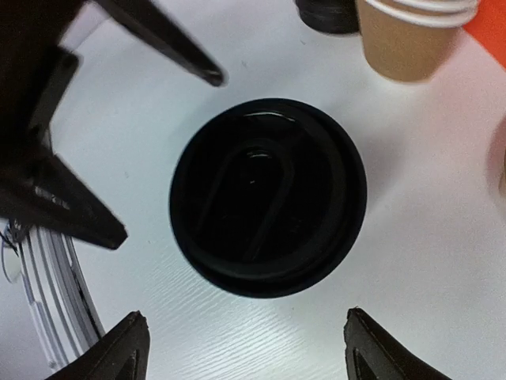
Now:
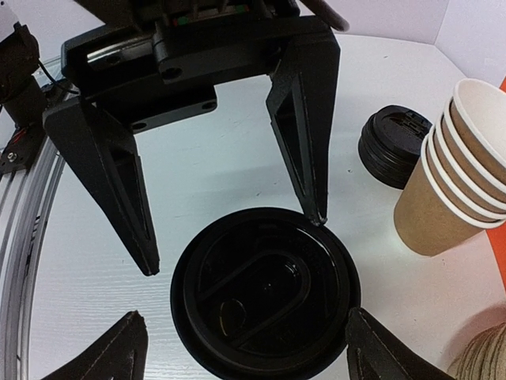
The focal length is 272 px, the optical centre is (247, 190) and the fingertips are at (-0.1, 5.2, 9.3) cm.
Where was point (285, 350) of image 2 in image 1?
[299, 240]
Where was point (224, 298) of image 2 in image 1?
[216, 221]
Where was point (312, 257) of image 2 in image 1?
[278, 131]
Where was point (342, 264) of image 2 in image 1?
[313, 123]
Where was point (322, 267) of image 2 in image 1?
[293, 135]
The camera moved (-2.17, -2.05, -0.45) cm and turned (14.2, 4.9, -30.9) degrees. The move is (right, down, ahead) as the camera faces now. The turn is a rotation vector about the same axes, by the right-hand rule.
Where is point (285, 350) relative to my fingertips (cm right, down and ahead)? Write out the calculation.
Same point in image 1: (299, 240)
Lens distortion: noticeable, but triangulation still works here
Corrected for the turn = (299, 240) rotated by (-14.2, -4.9, 30.9) degrees = (225, 326)
Parallax in x = 225 − 285 = -60 px
Pixels from centre = 225 − 247 = -22 px
Depth = (focal length × move right − pixels from centre × move ahead) / parallax = (272 × (-2.17) − (-22) × (-0.45)) / (-60) = (-590.24 − 9.9) / (-60) = -600.14 / (-60) = 10.0 cm
Right of the camera ≈ 1.6 cm
Down from the camera ≈ 6.7 cm
From the fingertips = (right, down, depth) − fingertips = (1.6, 6.7, 10.0) − (-0.1, 5.2, 9.3) = (1.7, 1.5, 0.7) cm
If I closed now, would that point be between the fingertips? maybe
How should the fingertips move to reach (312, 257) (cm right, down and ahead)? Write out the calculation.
Same point in image 1: (278, 131)
Lens distortion: small
Corrected for the turn = (278, 131) rotated by (-14.2, -4.9, 30.9) degrees = (263, 214)
Parallax in x = 263 − 312 = -49 px
Pixels from centre = 263 − 247 = 16 px
Depth = (focal length × move right − pixels from centre × move ahead) / parallax = (272 × (-2.17) − 16 × (-0.45)) / (-49) = (-590.24 − (-7.2)) / (-49) = -583.04 / (-49) = 11.9 cm
Right of the camera ≈ 3.0 cm
Down from the camera ≈ 3.1 cm
From the fingertips = (right, down, depth) − fingertips = (3.0, 3.1, 11.9) − (-0.1, 5.2, 9.3) = (3.1, -2.1, 2.6) cm
If I closed now, would that point be between the fingertips? no
